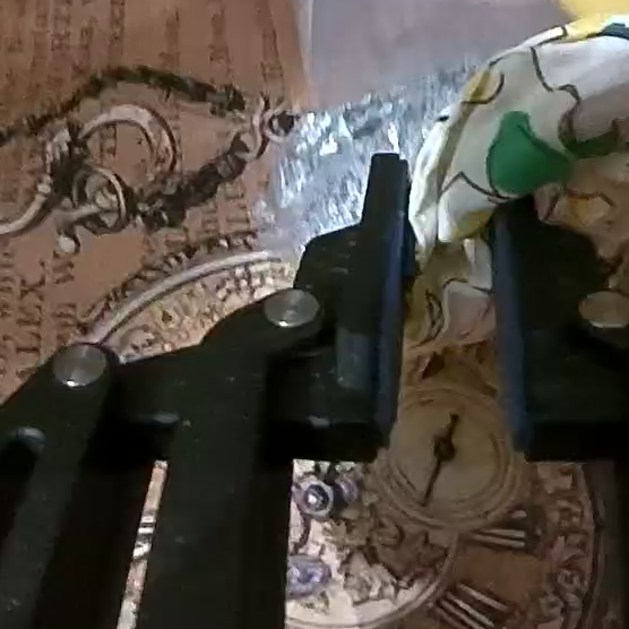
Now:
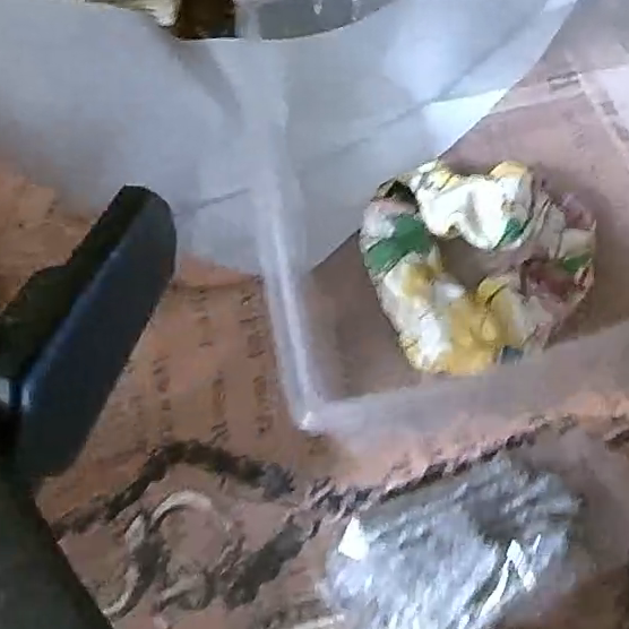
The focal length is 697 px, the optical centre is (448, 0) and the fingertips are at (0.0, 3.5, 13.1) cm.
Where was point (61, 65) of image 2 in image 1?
out of view
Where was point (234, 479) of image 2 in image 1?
[181, 94]
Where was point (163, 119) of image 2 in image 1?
out of view
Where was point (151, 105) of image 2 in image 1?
out of view
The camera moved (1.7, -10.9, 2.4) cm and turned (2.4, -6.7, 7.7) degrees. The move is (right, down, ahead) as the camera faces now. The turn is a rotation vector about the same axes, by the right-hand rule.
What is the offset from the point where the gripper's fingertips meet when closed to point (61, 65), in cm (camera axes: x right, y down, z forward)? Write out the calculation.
Match in image 1: out of view, so can't triangulate
Depth by eye: about 21.9 cm
Right of the camera: about -13.7 cm
Down from the camera: about 2.3 cm
Offset = (right, down, depth) - fingertips = (-13.7, 2.3, 21.9) - (0.0, 3.5, 13.1) = (-13.7, -1.2, 8.8) cm
Would the fingertips close on that exact spot? no
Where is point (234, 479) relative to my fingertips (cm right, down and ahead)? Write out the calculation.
Match in image 1: (181, 94)
Lens distortion: too large to triangulate
Depth by eye: about 17.8 cm
Right of the camera: about -6.9 cm
Down from the camera: about 15.5 cm
Offset = (right, down, depth) - fingertips = (-6.9, 15.5, 17.8) - (0.0, 3.5, 13.1) = (-6.9, 12.0, 4.7) cm
Would the fingertips close on that exact spot? no
